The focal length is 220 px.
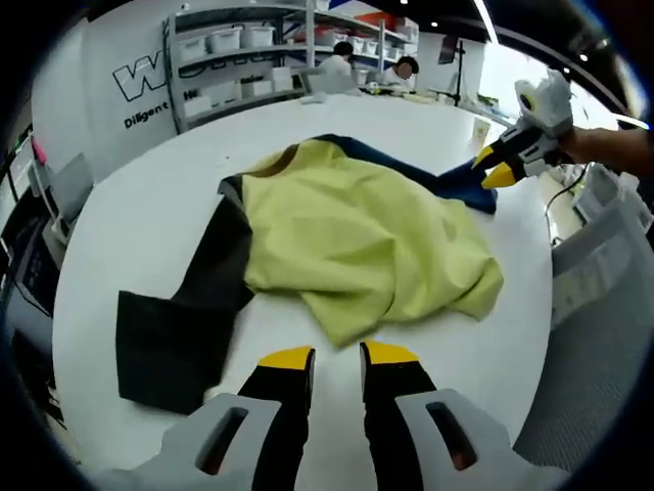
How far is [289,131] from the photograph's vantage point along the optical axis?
0.503 meters

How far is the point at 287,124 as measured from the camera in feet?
1.846

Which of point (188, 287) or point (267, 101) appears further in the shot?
point (267, 101)

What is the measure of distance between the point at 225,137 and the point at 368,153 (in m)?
0.456

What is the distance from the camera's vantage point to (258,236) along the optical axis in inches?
8.30

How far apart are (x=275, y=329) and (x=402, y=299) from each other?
0.321 ft

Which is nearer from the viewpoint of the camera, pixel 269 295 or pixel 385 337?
pixel 385 337

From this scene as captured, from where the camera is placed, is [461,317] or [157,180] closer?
[461,317]

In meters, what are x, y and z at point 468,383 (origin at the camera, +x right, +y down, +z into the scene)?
(0.105, 0.105, 0.116)

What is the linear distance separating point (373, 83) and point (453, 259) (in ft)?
5.116

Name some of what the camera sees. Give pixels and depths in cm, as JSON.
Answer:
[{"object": "white round bench", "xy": [153, 184], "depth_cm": 34.8}, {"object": "garment", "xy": [358, 240], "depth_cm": 17.9}]

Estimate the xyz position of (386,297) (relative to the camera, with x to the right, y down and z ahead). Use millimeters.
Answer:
(39, 37, 147)

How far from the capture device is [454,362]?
0.425ft

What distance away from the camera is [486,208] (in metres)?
0.261

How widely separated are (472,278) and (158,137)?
8.987 ft

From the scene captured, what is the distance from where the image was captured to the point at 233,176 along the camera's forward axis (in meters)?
0.267

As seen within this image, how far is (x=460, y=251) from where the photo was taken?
18.6cm

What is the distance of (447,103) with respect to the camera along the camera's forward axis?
1.422 m
